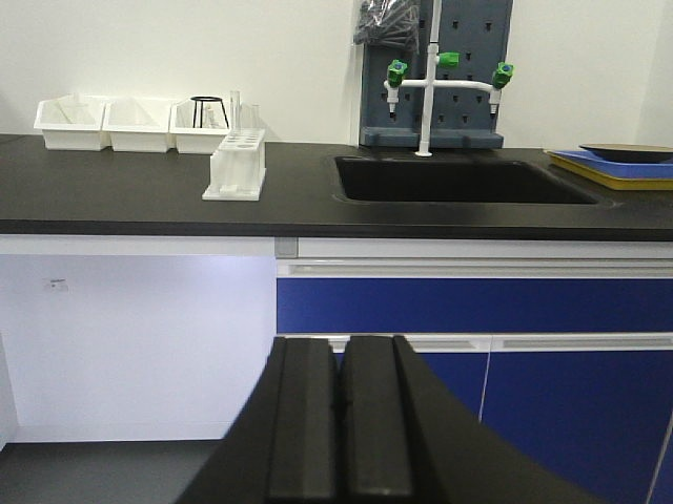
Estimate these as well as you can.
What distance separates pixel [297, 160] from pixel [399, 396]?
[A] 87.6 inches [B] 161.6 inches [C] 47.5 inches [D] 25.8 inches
C
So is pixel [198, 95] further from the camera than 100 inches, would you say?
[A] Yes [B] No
B
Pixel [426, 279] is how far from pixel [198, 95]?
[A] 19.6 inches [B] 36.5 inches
B
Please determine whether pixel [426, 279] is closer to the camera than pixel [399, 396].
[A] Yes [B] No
B
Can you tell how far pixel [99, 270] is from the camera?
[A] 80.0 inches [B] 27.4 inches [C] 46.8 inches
C
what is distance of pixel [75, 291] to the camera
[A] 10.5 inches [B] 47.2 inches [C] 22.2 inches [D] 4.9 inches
B
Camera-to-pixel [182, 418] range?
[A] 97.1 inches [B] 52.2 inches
B
